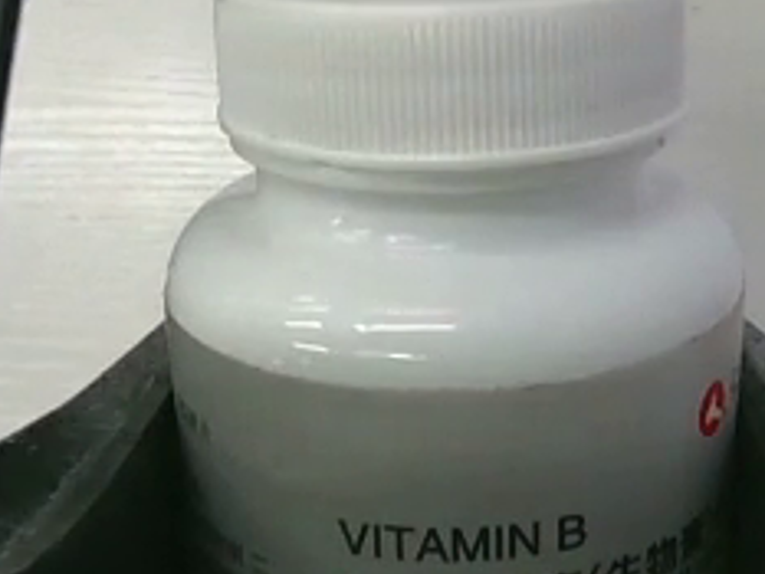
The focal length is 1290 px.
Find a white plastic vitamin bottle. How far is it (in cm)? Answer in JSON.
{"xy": [458, 319], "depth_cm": 9.0}
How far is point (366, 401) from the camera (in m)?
0.090
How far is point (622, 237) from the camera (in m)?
0.095
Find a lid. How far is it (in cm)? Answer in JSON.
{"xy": [398, 57], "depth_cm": 8.8}
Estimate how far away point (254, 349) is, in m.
0.094
